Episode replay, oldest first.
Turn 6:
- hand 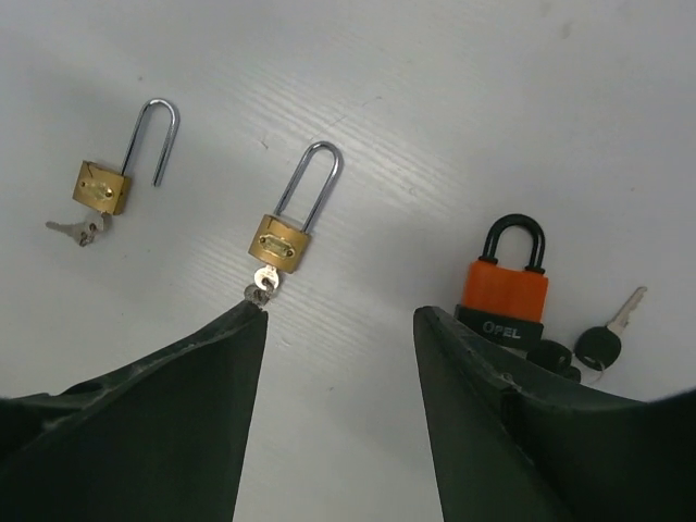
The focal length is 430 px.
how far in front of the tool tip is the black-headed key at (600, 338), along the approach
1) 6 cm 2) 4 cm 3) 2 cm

2)

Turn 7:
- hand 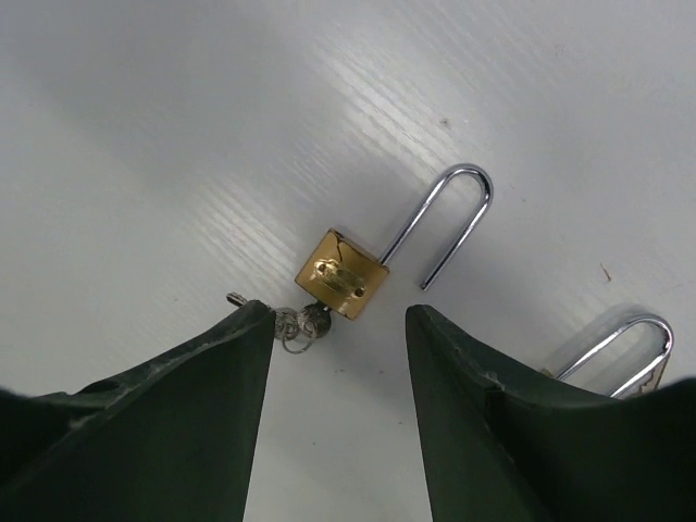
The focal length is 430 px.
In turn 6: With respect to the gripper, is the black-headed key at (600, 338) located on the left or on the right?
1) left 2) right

2)

